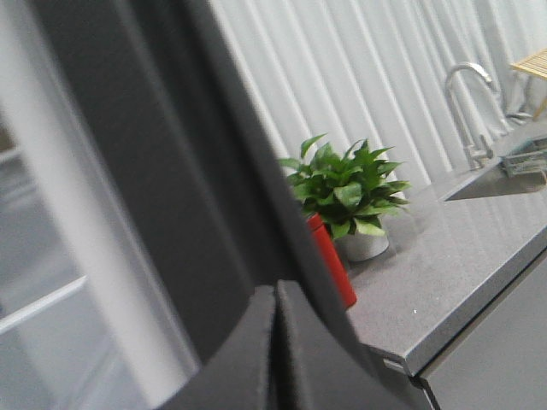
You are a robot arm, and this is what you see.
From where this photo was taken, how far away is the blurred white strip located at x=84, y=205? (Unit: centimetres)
19.5 centimeters.

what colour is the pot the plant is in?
The pot is white.

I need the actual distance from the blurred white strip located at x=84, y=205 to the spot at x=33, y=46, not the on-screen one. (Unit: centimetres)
7.3 centimeters.

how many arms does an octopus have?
eight

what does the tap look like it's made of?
shiny metal

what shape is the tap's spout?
It's curved over in an arch, like a gooseneck.

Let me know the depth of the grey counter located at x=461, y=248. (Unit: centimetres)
97.8 centimeters.

